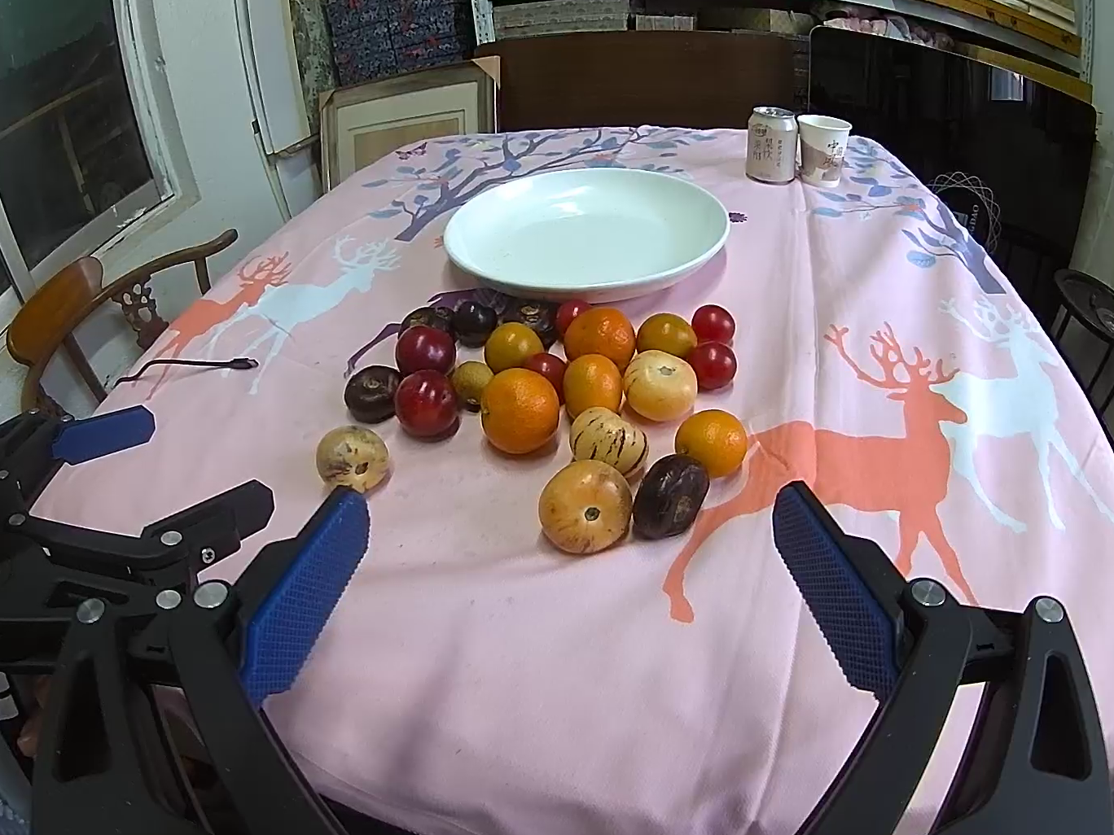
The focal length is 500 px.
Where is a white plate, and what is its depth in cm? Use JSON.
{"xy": [604, 233], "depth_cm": 47.5}
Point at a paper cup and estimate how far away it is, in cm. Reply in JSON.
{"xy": [822, 135], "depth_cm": 52.1}
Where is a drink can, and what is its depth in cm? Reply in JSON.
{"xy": [772, 128], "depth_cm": 53.5}
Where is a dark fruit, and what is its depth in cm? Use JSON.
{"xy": [673, 491], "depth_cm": 21.4}
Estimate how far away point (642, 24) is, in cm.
117.8
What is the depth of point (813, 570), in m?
0.09
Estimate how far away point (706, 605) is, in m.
0.19
